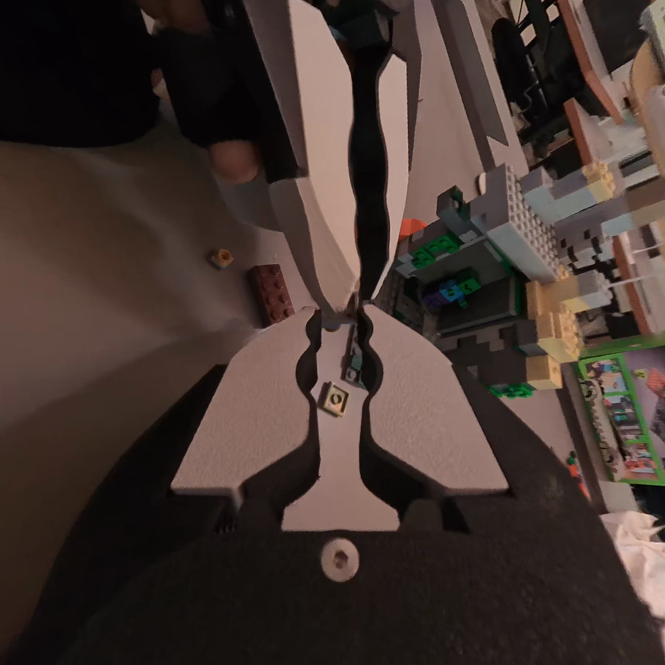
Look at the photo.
Comparing point [544, 256] with the grey plate located at [331, 321], the nearer to the camera is the grey plate located at [331, 321].
Comparing point [194, 248] with point [220, 142], the nearer to the camera is point [220, 142].
Comparing point [585, 6] with point [465, 464], the nearer to the camera is point [465, 464].
Comparing point [34, 158] with point [211, 11], the nearer to the camera is point [211, 11].
